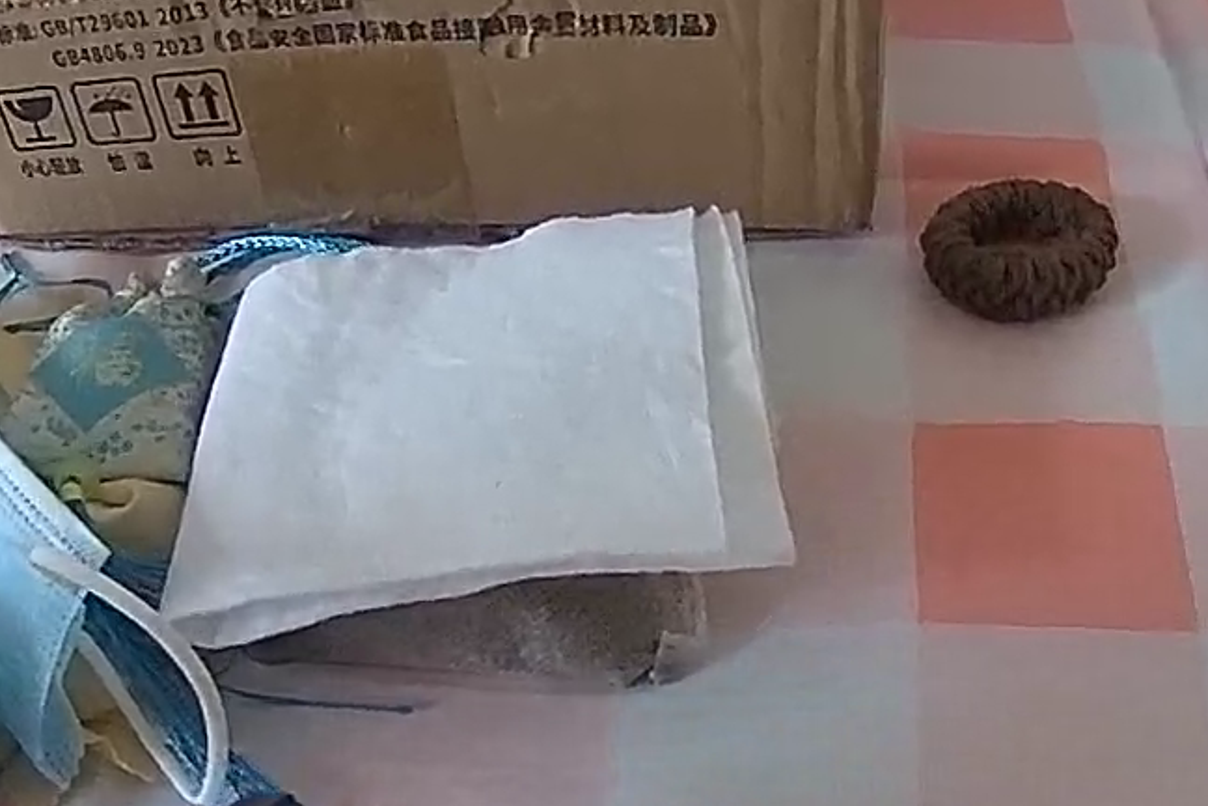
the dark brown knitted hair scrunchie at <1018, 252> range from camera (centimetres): 32
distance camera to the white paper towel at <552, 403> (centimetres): 25
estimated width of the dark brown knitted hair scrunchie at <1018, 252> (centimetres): 5
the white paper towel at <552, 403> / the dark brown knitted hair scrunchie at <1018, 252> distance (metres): 0.13
